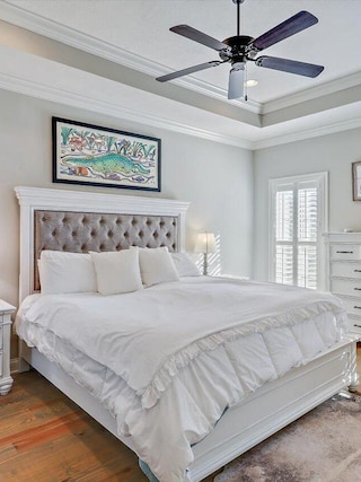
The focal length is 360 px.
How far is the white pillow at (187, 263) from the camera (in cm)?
418.8
